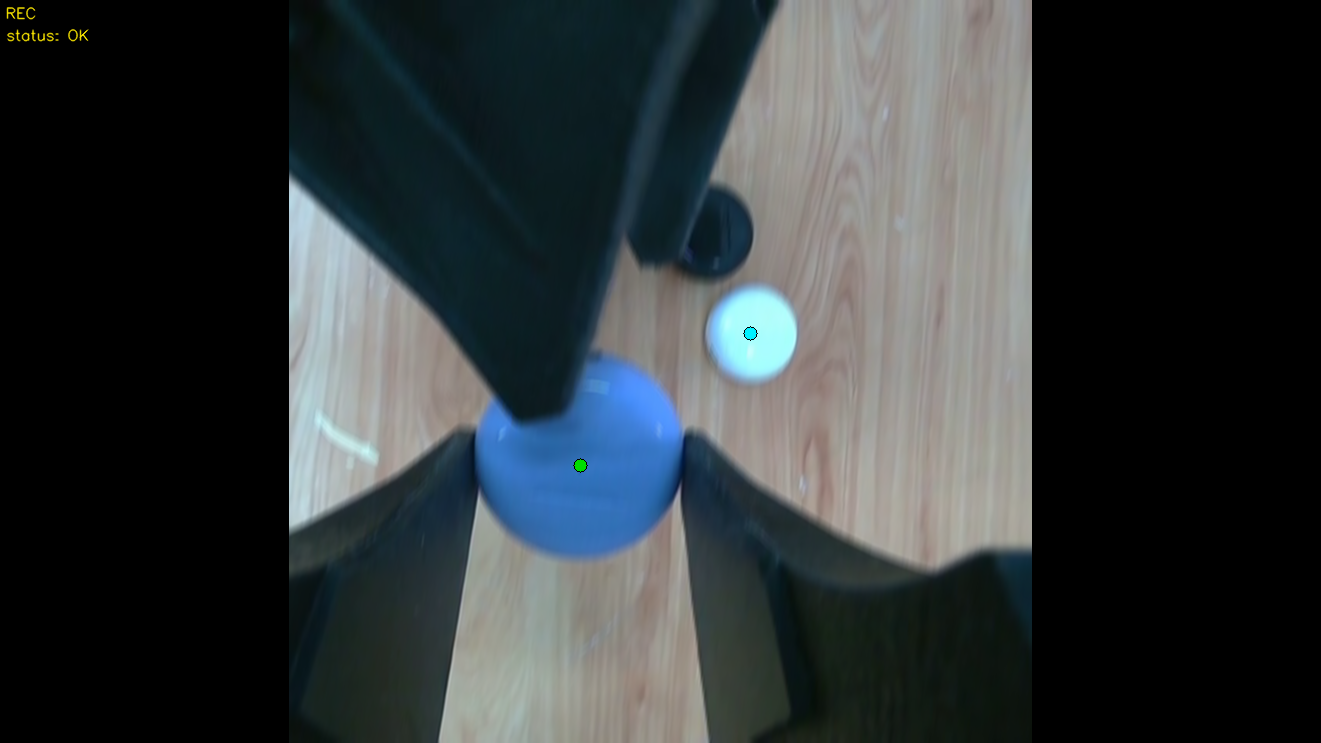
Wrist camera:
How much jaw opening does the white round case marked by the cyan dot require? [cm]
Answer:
5.0
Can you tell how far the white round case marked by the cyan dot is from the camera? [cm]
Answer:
30.7
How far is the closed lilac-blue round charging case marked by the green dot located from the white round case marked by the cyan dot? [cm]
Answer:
19.7
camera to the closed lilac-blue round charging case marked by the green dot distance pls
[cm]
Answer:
13.1
